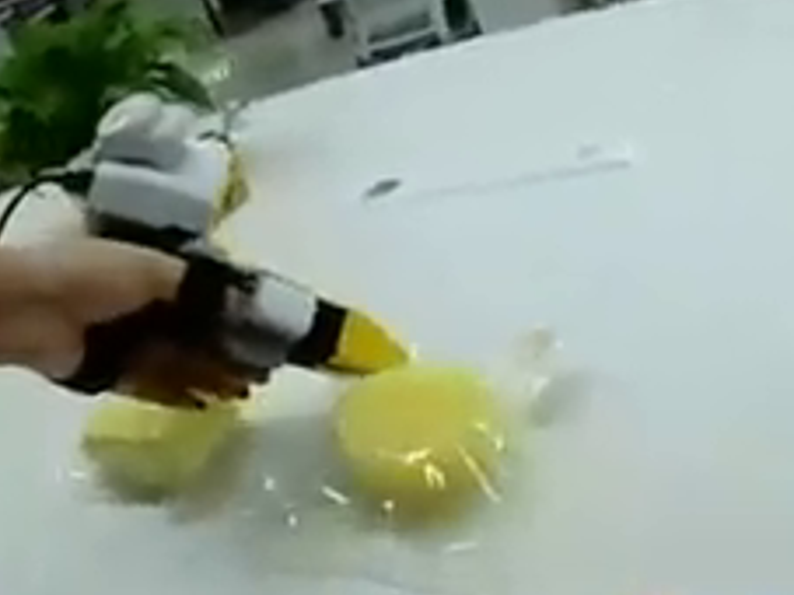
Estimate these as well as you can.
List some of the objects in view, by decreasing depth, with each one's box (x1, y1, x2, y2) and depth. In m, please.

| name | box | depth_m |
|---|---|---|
| yellow round object | [84, 399, 241, 497] | 0.426 |
| yellow round object | [336, 364, 507, 514] | 0.326 |

